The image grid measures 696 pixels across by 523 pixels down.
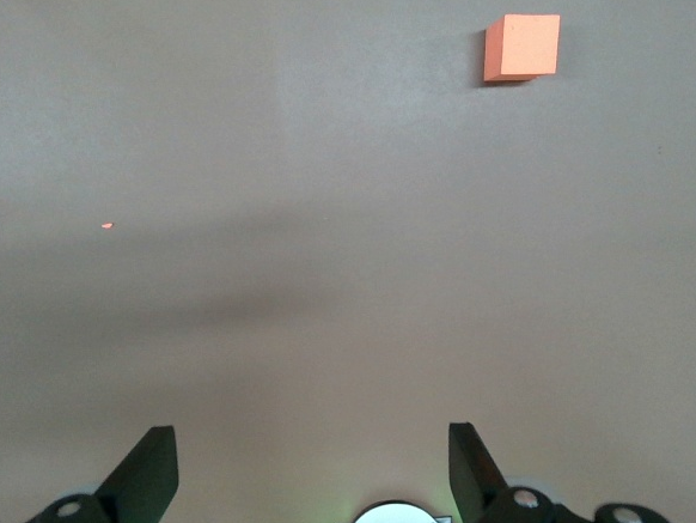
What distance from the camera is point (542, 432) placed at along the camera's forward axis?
2.246 feet

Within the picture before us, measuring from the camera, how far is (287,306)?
2.062 ft

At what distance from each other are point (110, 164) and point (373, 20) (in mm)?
368

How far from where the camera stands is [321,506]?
2.333 feet

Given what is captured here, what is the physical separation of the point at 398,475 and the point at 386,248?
1.162 feet

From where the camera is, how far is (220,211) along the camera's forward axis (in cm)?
59.4

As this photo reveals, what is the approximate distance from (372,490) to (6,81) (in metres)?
0.740

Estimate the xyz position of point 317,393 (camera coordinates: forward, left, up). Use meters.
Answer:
(0.662, 0.044, -0.188)

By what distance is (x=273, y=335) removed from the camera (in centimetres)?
63.9

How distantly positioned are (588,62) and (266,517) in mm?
780

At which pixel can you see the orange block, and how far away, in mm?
[523,47], 499 mm

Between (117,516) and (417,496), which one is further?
(417,496)

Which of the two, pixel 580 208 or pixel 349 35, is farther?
pixel 580 208

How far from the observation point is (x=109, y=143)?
57.0 centimetres

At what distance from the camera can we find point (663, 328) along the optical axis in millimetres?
646

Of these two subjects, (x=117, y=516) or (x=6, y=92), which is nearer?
(x=117, y=516)

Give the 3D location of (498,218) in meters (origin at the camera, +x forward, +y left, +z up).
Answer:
(0.603, -0.195, 0.056)

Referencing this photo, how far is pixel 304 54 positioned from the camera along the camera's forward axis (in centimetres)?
54.8
